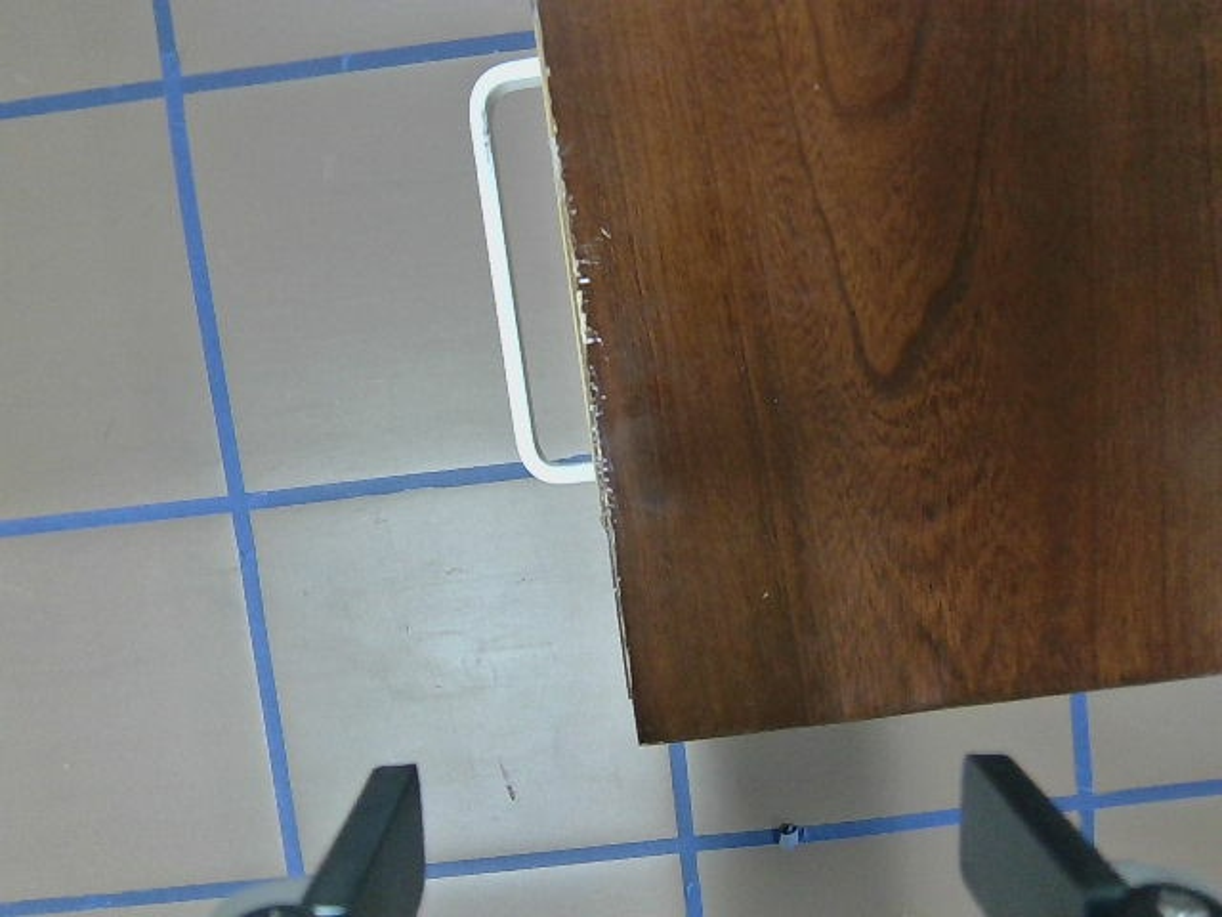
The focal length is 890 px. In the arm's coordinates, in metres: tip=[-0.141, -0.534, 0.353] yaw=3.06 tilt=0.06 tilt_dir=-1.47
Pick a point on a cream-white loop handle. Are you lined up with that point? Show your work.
Cream-white loop handle: pixel (520, 75)
Going straight down, the gripper lands at: (660, 604)
Offset right in the picture ≈ -0.050 m
Offset up in the picture ≈ 0.199 m
Picture right, in the arm's axes = (cos(yaw), sin(yaw)) = (cos(3.06), sin(3.06)) = (-0.997, 0.082)
Picture up, in the arm's axes = (-sin(yaw), cos(yaw)) = (-0.082, -0.997)
Move = offset right × picture right + offset up × picture up = -0.050 × (-0.997, 0.082) + 0.199 × (-0.082, -0.997) = (0.034, -0.203) m
Target = tip + move = (-0.141, -0.534) + (0.034, -0.203) = (-0.107, -0.737) m
Length of the move = √(0.034² + (-0.203)²) = 0.206 m
Lined up (within 0.02 m)? 0.206 ≥ 0.02, so no
